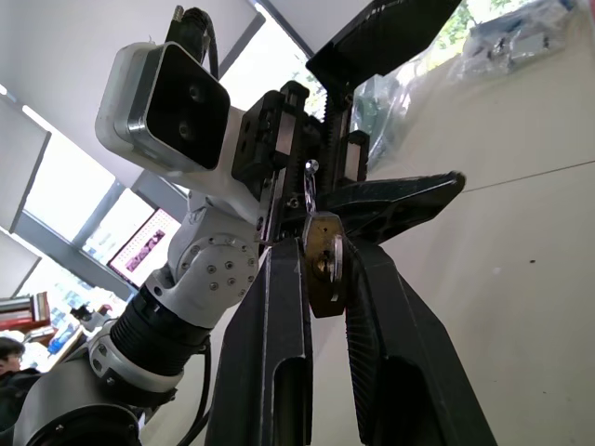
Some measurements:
the surface at <363, 162> depth value:
6.8 inches
the surface at <194, 170> distance to camera:
5.9 inches
the surface at <416, 303> compared to the brass padlock at <323, 263>, nearer:
The surface at <416, 303>
nearer to lens (the surface at <323, 217> / the surface at <354, 364>):
The surface at <354, 364>
